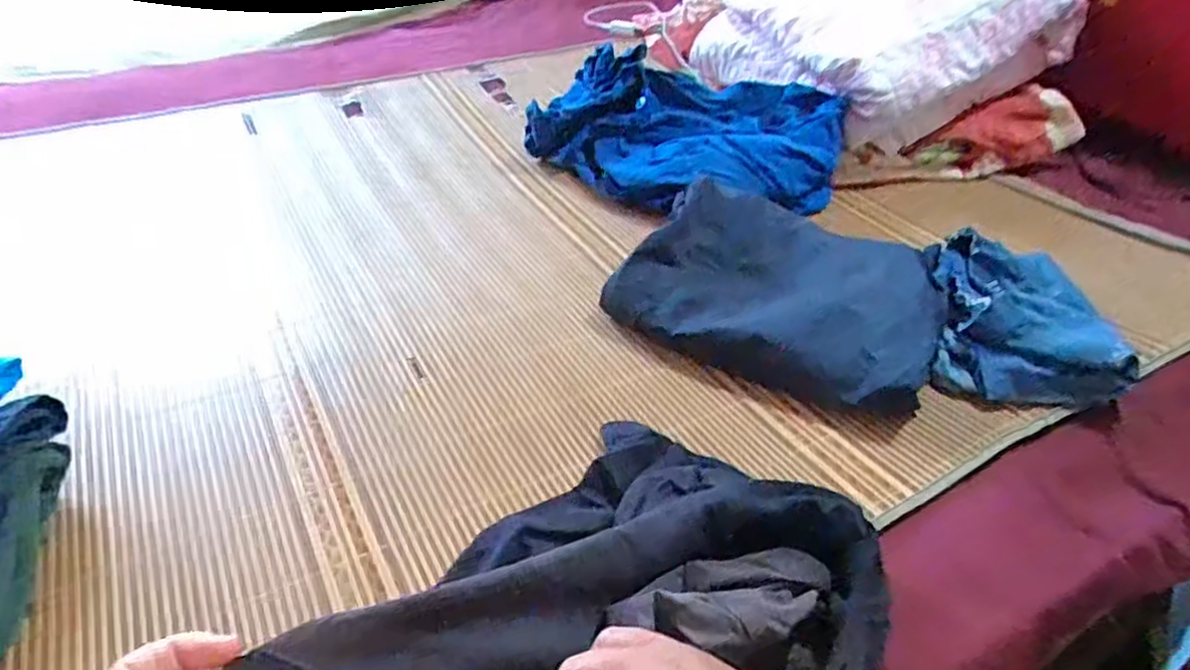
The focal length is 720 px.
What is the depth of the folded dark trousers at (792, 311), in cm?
70.7
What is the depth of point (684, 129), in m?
0.89
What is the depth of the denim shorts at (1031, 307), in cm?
66.5
